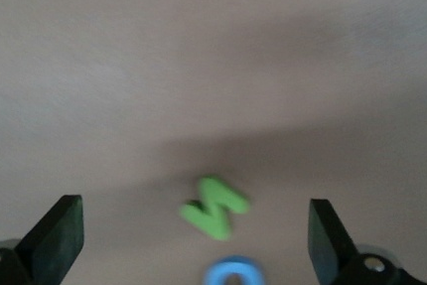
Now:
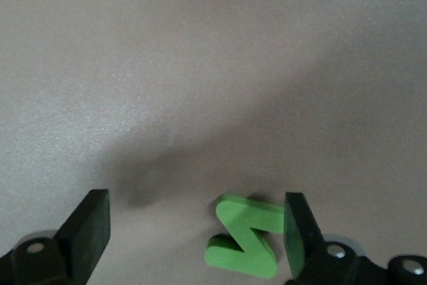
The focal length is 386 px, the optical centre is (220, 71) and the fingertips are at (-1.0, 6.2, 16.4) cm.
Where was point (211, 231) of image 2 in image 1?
[188, 195]
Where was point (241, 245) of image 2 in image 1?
[208, 211]
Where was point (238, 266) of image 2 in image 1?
[199, 223]
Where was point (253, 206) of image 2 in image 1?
[226, 189]
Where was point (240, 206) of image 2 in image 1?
[218, 185]
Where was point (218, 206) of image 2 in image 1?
[202, 180]
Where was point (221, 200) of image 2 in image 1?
[206, 177]
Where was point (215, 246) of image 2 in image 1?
[187, 205]
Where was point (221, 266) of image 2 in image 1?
[188, 219]
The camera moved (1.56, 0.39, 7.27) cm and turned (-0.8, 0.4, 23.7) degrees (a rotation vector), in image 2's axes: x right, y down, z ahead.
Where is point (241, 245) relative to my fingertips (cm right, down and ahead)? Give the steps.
Same point in image 1: (208, 211)
Lens distortion: small
With the camera's turn undone = (208, 211) rotated by (0.8, -0.4, -23.7) degrees = (261, 199)
Disparity in y = 199 - 245 = -46 px
Pixels from centre = 199 - 71 = 128 px
Depth = (focal length * move down - pixels from centre * move ahead) / disparity = (386 * 0.39 - 128 * 7.27) / (-46) = (150.54 - 930.56) / (-46) = -780.02 / (-46) = 17.0 cm
Right of the camera = (x - centre x) * depth / focal length = (241 - 220) * 17.0 / 386 = 0.9 cm
Down from the camera = (y - centre y) * depth / focal length = (245 - 71) * 17.0 / 386 = 7.7 cm
Offset = (right, down, depth) - fingertips = (0.9, 7.7, 17.0) - (-1.0, 6.2, 16.4) = (1.9, 1.5, 0.6) cm
Would the fingertips close on that exact spot? maybe
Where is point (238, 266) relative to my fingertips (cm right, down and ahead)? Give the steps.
Same point in image 1: (199, 223)
Lens distortion: small
With the camera's turn undone = (199, 223) rotated by (0.8, -0.4, -23.7) degrees = (258, 213)
Disparity in y = 213 - 266 = -53 px
Pixels from centre = 213 - 71 = 142 px
Depth = (focal length * move down - pixels from centre * move ahead) / disparity = (386 * 0.39 - 142 * 7.27) / (-53) = (150.54 - 1032.34) / (-53) = -881.8 / (-53) = 16.6 cm
Right of the camera = (x - centre x) * depth / focal length = (238 - 220) * 16.6 / 386 = 0.8 cm
Down from the camera = (y - centre y) * depth / focal length = (266 - 71) * 16.6 / 386 = 8.4 cm
Offset = (right, down, depth) - fingertips = (0.8, 8.4, 16.6) - (-1.0, 6.2, 16.4) = (1.8, 2.2, 0.2) cm
Would the fingertips close on that exact spot? no
